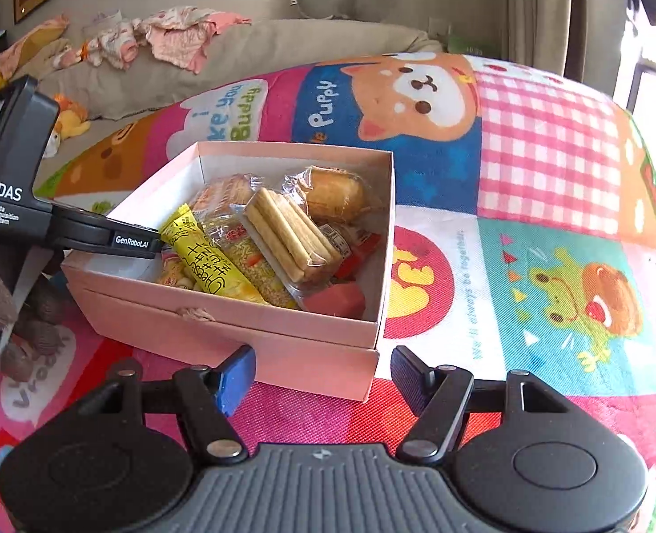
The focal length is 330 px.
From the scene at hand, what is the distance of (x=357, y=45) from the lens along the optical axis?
2.587 feet

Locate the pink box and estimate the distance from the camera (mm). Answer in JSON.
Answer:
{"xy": [247, 328], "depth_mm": 153}

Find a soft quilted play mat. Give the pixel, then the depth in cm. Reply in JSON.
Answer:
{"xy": [540, 186], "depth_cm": 29.1}

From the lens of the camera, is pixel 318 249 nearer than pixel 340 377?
No

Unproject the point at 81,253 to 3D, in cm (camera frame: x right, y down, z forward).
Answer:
(-16.3, -0.9, 17.5)

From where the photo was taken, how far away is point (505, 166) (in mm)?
296

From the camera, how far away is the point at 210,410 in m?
0.068

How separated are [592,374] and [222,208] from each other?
31.7 centimetres

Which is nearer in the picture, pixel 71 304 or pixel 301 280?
pixel 301 280

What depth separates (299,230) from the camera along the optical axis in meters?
0.209

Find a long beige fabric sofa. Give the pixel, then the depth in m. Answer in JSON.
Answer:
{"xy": [318, 46], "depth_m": 0.810}

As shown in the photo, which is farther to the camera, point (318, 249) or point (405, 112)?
point (405, 112)

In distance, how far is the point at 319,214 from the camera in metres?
0.263

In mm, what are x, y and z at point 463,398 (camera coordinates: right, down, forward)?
(34, 33, 75)

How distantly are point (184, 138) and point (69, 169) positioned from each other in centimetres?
24.6

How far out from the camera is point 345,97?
0.326 metres

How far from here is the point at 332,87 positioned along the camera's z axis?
332mm

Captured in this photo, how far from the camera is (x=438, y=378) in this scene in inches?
3.69

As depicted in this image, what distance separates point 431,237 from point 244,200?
0.166 metres

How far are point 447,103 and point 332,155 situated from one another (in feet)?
0.482
